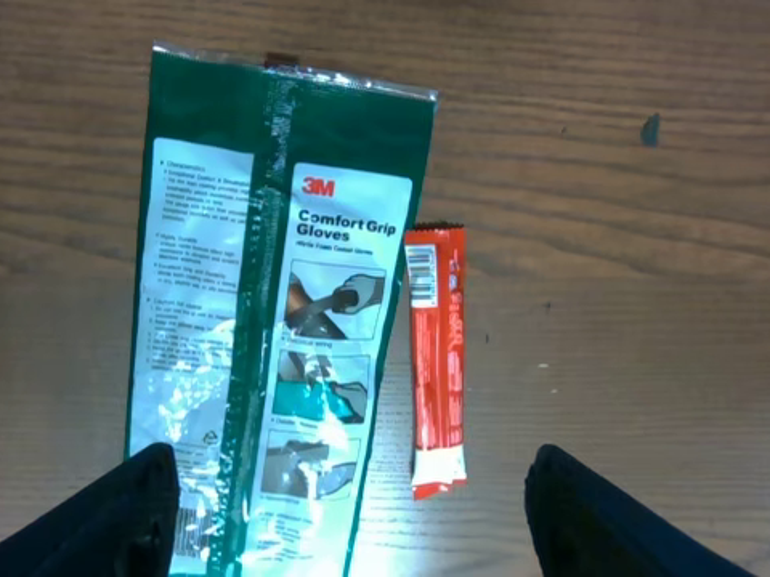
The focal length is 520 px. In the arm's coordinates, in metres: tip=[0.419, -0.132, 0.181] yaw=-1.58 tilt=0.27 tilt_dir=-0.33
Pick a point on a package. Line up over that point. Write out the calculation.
Package: pixel (265, 305)
Where the gripper would land: (318, 287)
Offset right in the image ≈ -0.027 m
Offset up in the image ≈ -0.009 m
Image right, in the arm's axes = (cos(yaw), sin(yaw)) = (cos(-1.58), sin(-1.58)) = (-0.009, -1.000)
Image up, in the arm's axes = (-sin(yaw), cos(yaw)) = (1.000, -0.009)
Move = offset right * image right + offset up * image up = -0.027 * (-0.009, -1.000) + (-0.009) * (1.000, -0.009) = (-0.009, 0.027) m
New position = tip + move = (0.419, -0.132) + (-0.009, 0.027) = (0.410, -0.105) m
Distance to move = sqrt((-0.009)^2 + 0.027^2) = 0.028 m
Lined up to begin with (within 0.02 m)? 0.028 >= 0.02, so no
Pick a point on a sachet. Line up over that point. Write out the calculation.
Sachet: pixel (437, 353)
Where the gripper would land: (318, 287)
Offset right in the image ≈ 0.064 m
Offset up in the image ≈ -0.039 m
Image right, in the arm's axes = (cos(yaw), sin(yaw)) = (cos(-1.58), sin(-1.58)) = (-0.009, -1.000)
Image up, in the arm's axes = (-sin(yaw), cos(yaw)) = (1.000, -0.009)
Move = offset right * image right + offset up * image up = 0.064 * (-0.009, -1.000) + (-0.039) * (1.000, -0.009) = (-0.040, -0.064) m
New position = tip + move = (0.419, -0.132) + (-0.040, -0.064) = (0.379, -0.196) m
Distance to move = sqrt((-0.040)^2 + (-0.064)^2) = 0.075 m
Lined up to begin with (within 0.02 m)? 0.075 >= 0.02, so no
